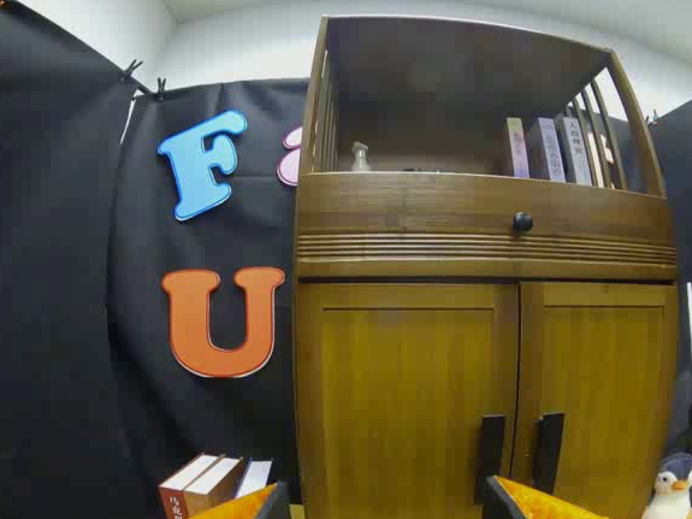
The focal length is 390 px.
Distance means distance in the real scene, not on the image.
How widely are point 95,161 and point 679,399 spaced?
1.973 metres

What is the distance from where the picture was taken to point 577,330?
0.435 m

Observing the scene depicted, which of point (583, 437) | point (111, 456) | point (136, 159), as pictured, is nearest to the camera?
point (583, 437)

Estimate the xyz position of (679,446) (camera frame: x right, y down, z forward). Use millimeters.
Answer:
(1127, 673, 783)

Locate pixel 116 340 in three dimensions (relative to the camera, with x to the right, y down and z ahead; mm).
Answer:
(-631, 216, 890)

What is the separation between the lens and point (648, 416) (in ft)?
1.314

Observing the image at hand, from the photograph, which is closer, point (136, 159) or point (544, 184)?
point (544, 184)

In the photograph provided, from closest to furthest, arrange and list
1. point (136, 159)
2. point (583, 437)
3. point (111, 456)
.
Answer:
point (583, 437)
point (111, 456)
point (136, 159)

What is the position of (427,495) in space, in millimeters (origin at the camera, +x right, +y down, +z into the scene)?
(102, 355, 414)

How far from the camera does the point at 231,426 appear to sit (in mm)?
878

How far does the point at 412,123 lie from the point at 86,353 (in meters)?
1.048

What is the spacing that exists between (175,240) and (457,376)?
2.755ft

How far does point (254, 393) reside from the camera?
0.896 m

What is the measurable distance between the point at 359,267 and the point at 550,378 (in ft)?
0.983

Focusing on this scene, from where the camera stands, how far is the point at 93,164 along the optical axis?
867mm

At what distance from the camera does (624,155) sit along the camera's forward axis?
1096 mm

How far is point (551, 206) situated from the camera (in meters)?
0.464

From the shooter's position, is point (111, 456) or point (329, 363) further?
point (111, 456)

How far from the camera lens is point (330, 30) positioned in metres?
0.612

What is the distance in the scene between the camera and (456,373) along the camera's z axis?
43.8 cm

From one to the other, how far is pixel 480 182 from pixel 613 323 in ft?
0.945

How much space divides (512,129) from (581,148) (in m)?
0.167

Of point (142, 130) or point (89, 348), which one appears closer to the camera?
point (89, 348)
